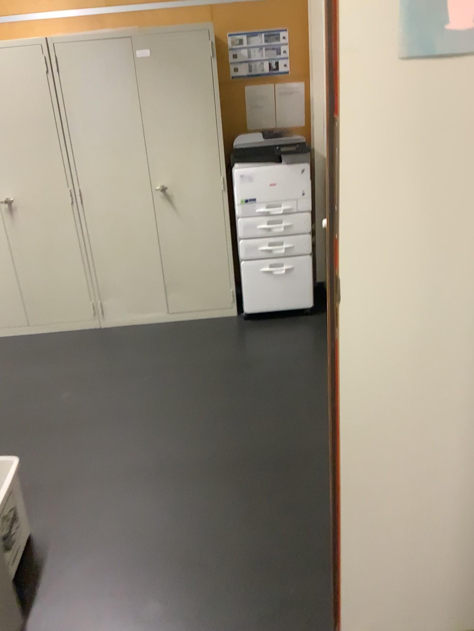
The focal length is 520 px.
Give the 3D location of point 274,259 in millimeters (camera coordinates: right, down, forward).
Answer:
(261, -342, 3578)

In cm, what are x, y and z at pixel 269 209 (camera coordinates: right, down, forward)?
(22, -65, 344)

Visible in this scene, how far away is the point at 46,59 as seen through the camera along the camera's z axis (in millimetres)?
3203

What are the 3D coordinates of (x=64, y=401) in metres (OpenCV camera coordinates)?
(-0.93, 0.51, 2.83)

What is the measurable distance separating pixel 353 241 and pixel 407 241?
11 centimetres

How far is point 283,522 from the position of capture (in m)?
1.88

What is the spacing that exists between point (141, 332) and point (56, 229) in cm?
91

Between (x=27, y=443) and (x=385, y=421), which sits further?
(x=27, y=443)

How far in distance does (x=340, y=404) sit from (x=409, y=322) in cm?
24

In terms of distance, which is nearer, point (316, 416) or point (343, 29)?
point (343, 29)

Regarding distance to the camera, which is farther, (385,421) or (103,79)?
(103,79)

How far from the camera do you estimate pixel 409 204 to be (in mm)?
1010

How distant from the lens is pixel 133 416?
2631 mm

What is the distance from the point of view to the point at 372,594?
136cm

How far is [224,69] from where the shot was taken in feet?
12.1

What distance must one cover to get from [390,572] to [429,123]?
1.09 meters

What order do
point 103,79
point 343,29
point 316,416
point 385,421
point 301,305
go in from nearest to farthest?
point 343,29 → point 385,421 → point 316,416 → point 103,79 → point 301,305

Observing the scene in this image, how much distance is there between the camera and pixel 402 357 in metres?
1.13

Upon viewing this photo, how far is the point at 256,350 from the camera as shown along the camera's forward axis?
3244mm

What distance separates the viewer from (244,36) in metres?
3.63

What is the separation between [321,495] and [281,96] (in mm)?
2856

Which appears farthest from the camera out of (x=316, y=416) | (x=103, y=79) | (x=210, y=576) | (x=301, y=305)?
(x=301, y=305)

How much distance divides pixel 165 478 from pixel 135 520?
0.24 meters
